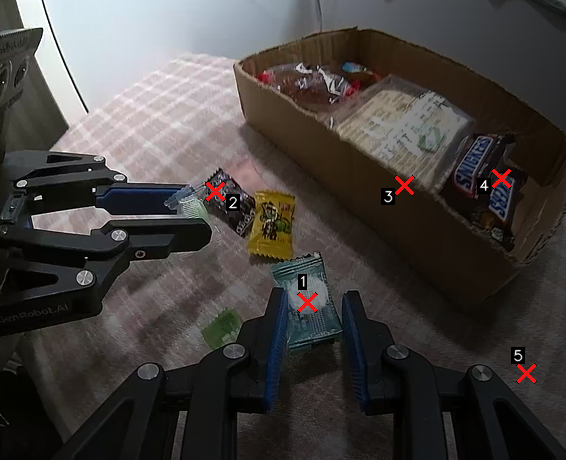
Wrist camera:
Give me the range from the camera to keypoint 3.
11.8 centimeters.

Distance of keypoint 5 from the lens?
10.5 centimeters.

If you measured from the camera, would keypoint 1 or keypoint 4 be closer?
Keypoint 1.

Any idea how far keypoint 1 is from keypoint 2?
11.4 centimeters.

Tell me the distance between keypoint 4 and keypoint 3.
10.6 centimeters.

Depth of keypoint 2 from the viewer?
19.8 centimeters.

